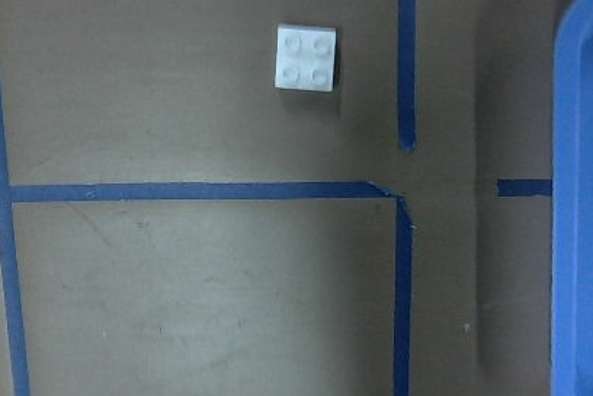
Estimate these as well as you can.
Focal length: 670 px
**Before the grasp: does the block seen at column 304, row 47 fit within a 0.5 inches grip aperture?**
no

